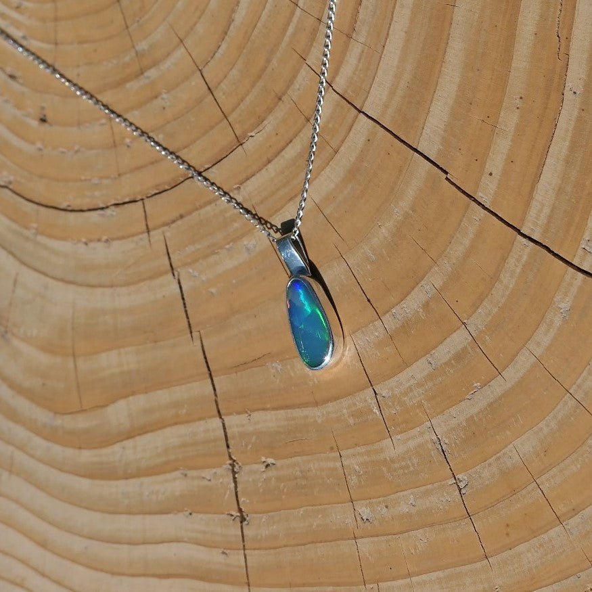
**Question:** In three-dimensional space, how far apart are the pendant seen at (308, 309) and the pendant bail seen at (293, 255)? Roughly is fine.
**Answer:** Approximately 10 mm.

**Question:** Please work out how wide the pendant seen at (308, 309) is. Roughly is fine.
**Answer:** About 7 mm.

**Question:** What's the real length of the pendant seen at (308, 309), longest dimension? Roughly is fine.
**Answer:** My estimate is 23 mm.

